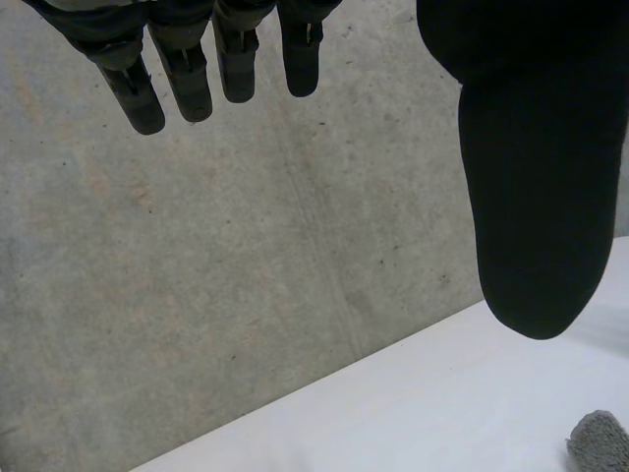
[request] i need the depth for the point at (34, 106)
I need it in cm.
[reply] 54.8 centimeters.
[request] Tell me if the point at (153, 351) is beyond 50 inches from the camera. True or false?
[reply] false
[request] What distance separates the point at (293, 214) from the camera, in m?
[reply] Close to 0.671 meters.
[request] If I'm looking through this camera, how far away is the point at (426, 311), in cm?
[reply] 74.6 centimeters or so.
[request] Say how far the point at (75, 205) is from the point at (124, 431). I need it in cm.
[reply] It comes to 35.5 centimeters.
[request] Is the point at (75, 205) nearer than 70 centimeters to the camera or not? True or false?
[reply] true
